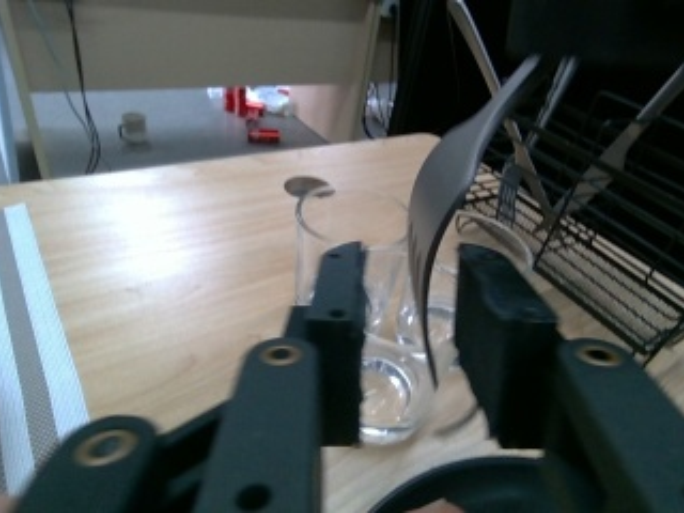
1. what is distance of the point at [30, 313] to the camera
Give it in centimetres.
29.9 centimetres
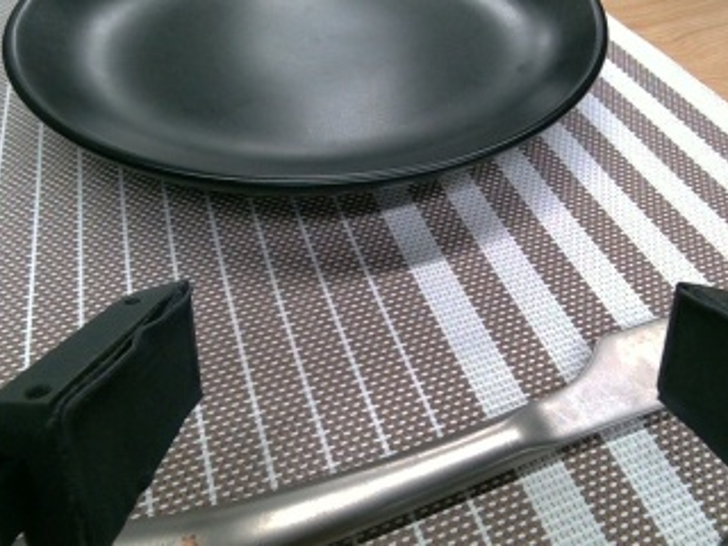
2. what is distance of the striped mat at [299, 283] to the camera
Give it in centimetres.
13.9 centimetres
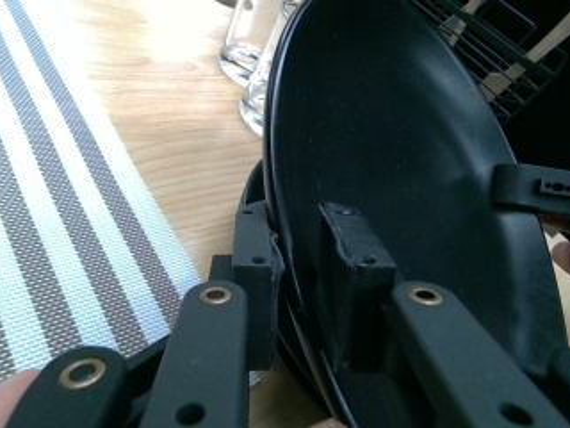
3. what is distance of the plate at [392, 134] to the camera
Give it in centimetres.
20.5 centimetres
